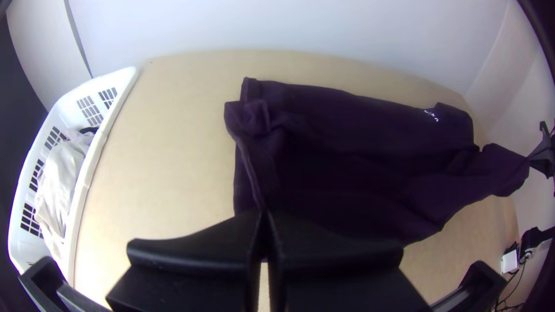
I want to know how far the surface at (291,46) is from the camera.
a: 0.535 meters b: 0.998 meters c: 1.862 meters
Answer: a: 0.535 meters
I want to know how far the surface at (211,101) is from the camera.
a: 0.112 meters b: 0.337 meters c: 0.195 meters d: 0.065 meters
Answer: b: 0.337 meters
I want to know how far the surface at (124,49) is from the camera.
a: 0.181 meters b: 0.296 meters c: 0.484 meters d: 0.111 meters
Answer: c: 0.484 meters
I want to know how far the surface at (328,136) is from the camera.
a: 0.858 meters b: 0.289 meters c: 0.498 meters
Answer: b: 0.289 meters
I want to know how far the surface at (232,190) is from the camera.
a: 0.529 meters b: 0.118 meters c: 0.250 meters
Answer: c: 0.250 meters
I want to know how far the surface at (429,123) is from the camera.
a: 0.159 meters b: 0.334 meters
Answer: b: 0.334 meters
What's the 3D distance the surface at (328,136) to the surface at (232,190)?
a: 1.006 meters b: 0.161 meters c: 0.546 meters d: 0.296 meters
Answer: b: 0.161 meters
Compute the depth of the surface at (207,175) in camera coordinates.
a: 1.166 meters b: 0.259 meters c: 0.550 meters
Answer: b: 0.259 meters
